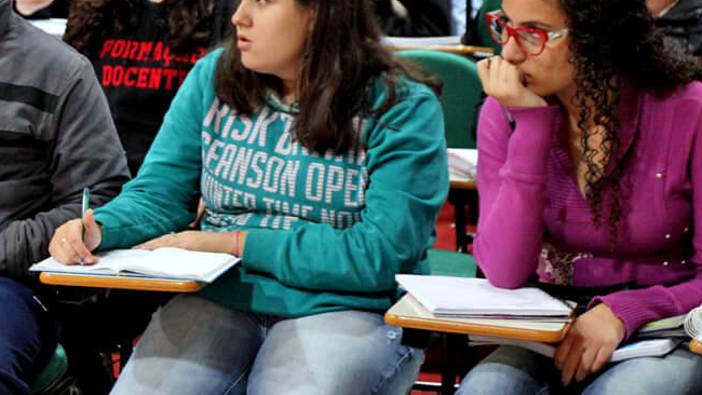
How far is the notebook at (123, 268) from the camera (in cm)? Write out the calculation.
Edge pixels: (49, 257), (232, 268)
Real size ≈ 28.1 cm
Apparent size = √((232 - 49)² + (268 - 257)²) = 183 px
Focal length ≈ 1590 px
Depth = focal length · real size / apparent size = 1590 · 28.1 / 183 = 244.1 cm
